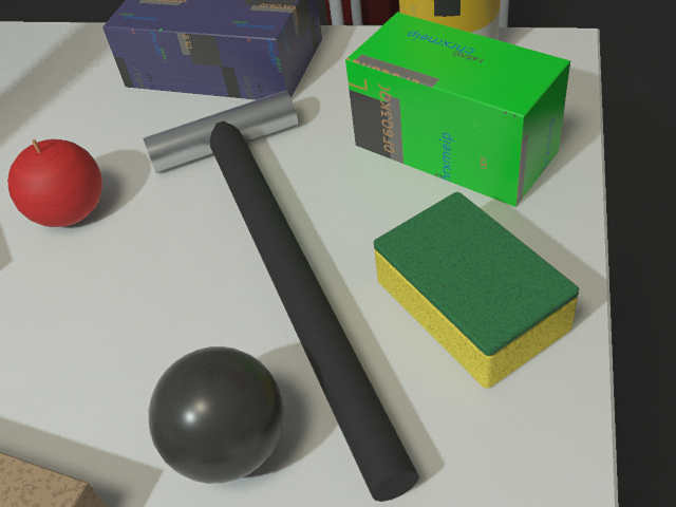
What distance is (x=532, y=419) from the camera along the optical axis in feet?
1.31

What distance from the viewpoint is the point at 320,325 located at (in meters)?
0.42

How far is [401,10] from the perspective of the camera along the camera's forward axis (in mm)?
586

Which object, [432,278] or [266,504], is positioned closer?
[266,504]

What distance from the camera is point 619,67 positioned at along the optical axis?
6.756ft

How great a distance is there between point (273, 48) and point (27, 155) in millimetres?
188

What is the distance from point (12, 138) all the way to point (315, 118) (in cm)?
24.2

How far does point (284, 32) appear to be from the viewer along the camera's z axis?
0.57 m

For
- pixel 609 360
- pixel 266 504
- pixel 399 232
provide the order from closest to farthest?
pixel 266 504 → pixel 609 360 → pixel 399 232

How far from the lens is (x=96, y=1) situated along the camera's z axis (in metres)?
2.61

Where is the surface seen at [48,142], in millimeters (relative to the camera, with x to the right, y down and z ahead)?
(-193, -74, 514)

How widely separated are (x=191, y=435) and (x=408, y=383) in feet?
0.42

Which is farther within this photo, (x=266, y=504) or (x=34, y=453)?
(x=34, y=453)

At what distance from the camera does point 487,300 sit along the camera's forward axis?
0.41 meters

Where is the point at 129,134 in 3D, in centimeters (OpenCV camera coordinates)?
(-16.2, -9.2, 59.9)

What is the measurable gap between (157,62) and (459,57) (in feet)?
0.82

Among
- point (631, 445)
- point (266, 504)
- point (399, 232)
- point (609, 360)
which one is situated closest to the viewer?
point (266, 504)

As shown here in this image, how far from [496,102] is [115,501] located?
306mm

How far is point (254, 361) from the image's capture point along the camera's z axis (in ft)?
1.24

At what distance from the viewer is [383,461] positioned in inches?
14.42

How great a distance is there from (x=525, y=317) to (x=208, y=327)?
0.612 feet

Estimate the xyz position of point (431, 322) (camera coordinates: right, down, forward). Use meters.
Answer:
(0.052, 0.038, 0.430)
